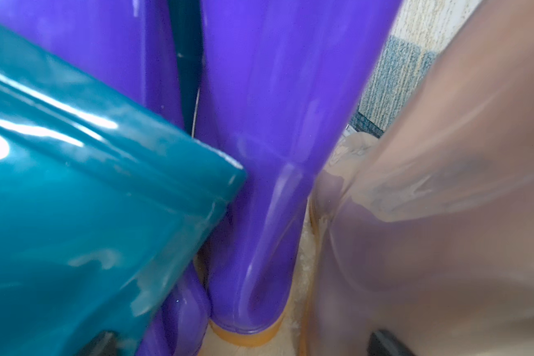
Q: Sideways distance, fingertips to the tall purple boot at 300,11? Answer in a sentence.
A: The left/right displacement of the tall purple boot at 300,11 relative to the tool tip is 1.4 centimeters to the right.
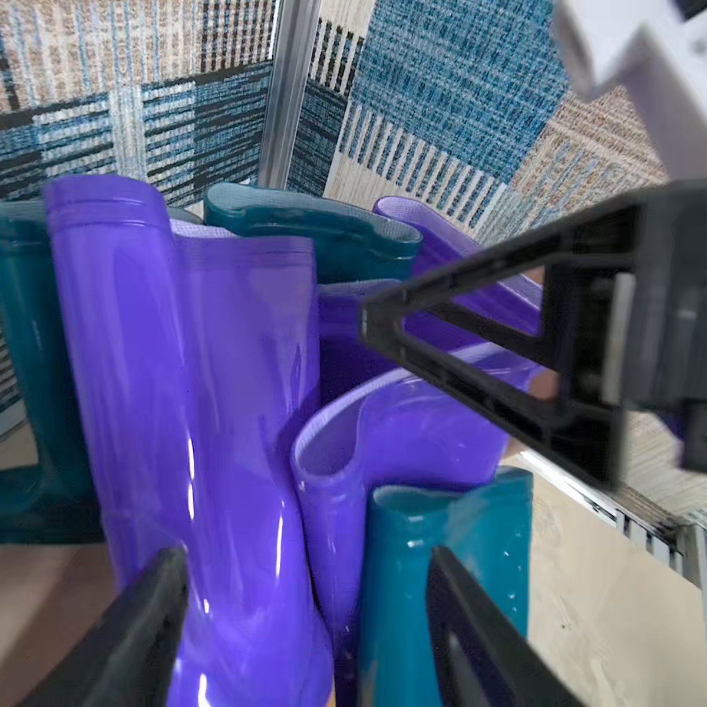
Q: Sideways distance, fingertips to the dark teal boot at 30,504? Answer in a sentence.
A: The left/right displacement of the dark teal boot at 30,504 relative to the tool tip is 21.2 centimeters to the left.
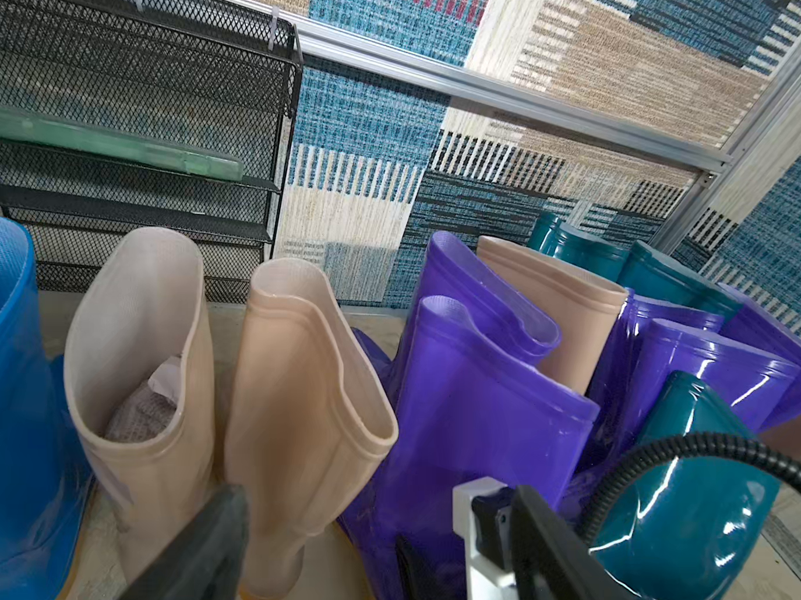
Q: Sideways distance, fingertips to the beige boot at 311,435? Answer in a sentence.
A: The left/right displacement of the beige boot at 311,435 relative to the tool tip is 4.3 centimeters to the left.
